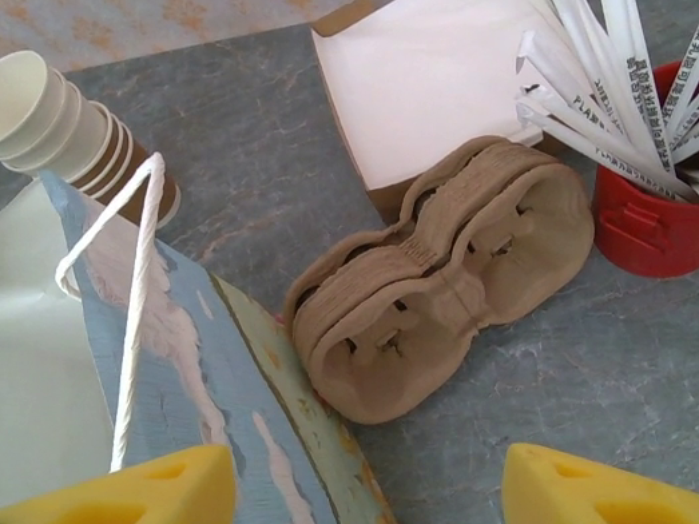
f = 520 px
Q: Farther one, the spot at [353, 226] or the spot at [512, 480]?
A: spot at [353, 226]
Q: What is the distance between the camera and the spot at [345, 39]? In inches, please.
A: 20.1
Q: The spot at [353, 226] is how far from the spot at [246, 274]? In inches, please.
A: 4.4
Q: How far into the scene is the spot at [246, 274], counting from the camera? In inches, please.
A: 19.4
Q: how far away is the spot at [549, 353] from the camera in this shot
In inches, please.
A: 14.7
